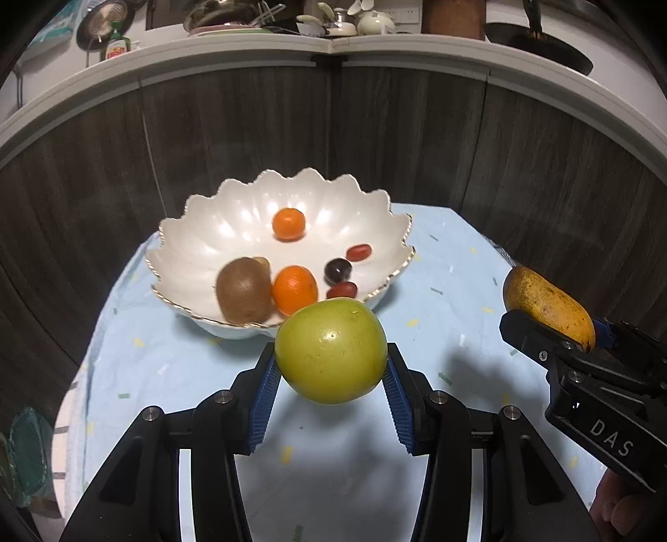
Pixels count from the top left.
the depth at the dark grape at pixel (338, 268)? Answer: 25.9 cm.
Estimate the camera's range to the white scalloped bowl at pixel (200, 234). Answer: 29.6 cm.
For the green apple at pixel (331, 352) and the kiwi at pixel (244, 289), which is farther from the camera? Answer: The kiwi.
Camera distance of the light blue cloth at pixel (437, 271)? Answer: 30.3 cm.
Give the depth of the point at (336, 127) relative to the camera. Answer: 56.6 cm.
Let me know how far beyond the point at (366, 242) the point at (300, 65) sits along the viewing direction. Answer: 10.9 cm.
